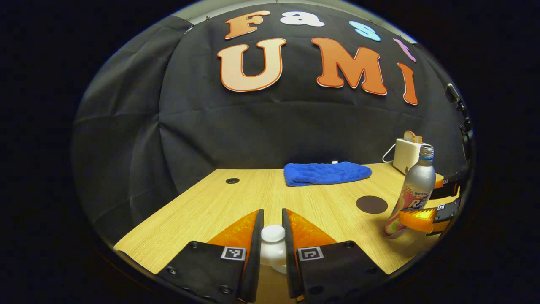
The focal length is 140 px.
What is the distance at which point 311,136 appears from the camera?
1.805ft

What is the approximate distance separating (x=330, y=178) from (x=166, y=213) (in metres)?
0.521

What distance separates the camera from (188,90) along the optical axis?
48.8 cm

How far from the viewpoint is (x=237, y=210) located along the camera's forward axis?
0.311 metres

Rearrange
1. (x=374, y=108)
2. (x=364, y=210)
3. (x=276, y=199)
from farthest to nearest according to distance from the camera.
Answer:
(x=374, y=108), (x=276, y=199), (x=364, y=210)

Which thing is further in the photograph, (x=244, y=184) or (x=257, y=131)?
(x=257, y=131)

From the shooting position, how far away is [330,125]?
1.693 ft

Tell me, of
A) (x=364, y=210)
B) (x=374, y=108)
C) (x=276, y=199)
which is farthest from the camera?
(x=374, y=108)

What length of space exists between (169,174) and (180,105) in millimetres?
399

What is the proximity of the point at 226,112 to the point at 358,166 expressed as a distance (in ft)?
1.971

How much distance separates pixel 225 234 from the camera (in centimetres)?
8.7

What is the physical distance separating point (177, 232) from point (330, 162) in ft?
2.089

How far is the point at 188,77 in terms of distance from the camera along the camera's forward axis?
464 millimetres

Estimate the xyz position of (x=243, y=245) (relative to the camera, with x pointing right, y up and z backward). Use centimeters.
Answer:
(-1.9, -7.2, -7.3)

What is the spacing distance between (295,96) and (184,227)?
1.988 ft

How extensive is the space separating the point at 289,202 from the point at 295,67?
1.846ft

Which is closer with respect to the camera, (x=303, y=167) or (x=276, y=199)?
(x=276, y=199)

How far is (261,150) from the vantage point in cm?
59.1

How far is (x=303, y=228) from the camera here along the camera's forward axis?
98mm

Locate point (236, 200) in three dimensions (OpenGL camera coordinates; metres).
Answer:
(-0.100, -0.151, -0.365)

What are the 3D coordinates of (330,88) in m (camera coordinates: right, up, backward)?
(0.242, 0.305, -0.451)

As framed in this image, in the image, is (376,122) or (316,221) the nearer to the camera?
(316,221)

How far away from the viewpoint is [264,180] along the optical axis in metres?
0.504
